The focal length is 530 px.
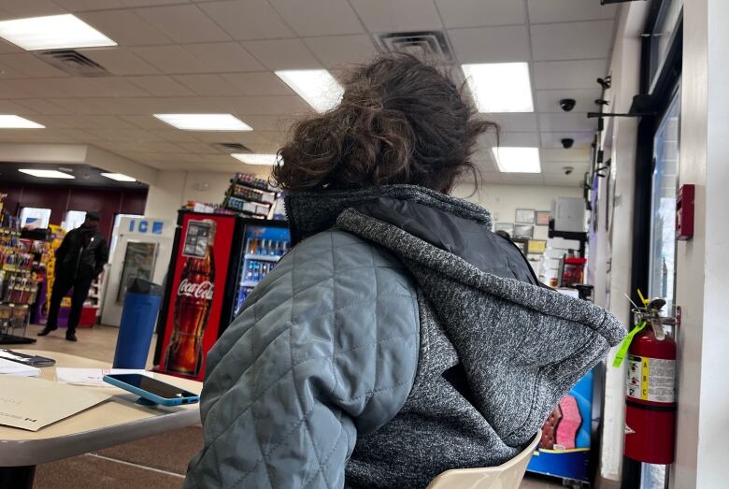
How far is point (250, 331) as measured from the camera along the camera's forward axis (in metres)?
0.61

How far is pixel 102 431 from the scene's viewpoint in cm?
81

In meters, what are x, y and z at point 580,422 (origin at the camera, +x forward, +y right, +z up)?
(3.04, 1.23, -1.01)

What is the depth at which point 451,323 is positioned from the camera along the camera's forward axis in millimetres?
681

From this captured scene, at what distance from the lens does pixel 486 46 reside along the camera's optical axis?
14.0 feet

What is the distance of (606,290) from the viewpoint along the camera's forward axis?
3.03 metres

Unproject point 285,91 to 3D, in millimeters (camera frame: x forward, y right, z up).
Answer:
(5711, -845, 1641)

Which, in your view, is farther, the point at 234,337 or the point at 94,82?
the point at 94,82

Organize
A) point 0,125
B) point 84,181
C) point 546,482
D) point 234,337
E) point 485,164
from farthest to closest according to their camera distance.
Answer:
point 84,181, point 0,125, point 485,164, point 546,482, point 234,337

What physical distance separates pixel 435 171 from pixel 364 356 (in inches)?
15.2

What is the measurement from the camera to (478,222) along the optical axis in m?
0.84

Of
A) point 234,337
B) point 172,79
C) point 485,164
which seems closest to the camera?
point 234,337

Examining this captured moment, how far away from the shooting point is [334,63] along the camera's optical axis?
4867 millimetres

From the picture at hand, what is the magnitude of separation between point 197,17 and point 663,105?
3.55m

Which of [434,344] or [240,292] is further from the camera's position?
[240,292]

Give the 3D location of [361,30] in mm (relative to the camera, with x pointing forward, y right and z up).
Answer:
(4238, -26, 1700)

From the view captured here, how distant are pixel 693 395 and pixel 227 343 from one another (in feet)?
3.57

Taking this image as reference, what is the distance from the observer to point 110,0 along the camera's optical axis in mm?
4223

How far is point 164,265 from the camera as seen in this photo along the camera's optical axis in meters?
8.42

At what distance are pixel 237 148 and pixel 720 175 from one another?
7.84 m

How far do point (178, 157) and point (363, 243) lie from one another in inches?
368

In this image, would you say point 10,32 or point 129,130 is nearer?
point 10,32

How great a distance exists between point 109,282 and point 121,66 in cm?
400
